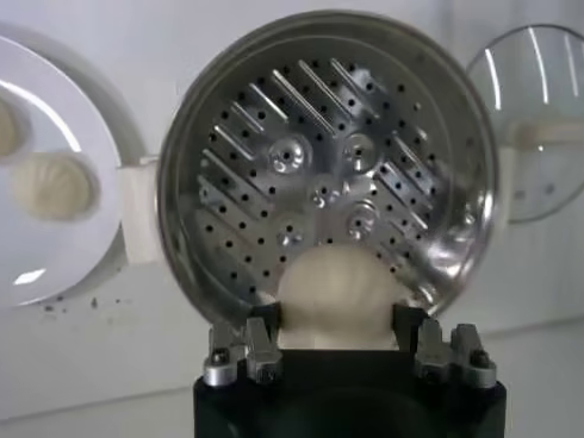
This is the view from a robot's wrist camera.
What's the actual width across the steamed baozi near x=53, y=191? 0.090 m.
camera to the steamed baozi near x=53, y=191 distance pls 0.465 m.
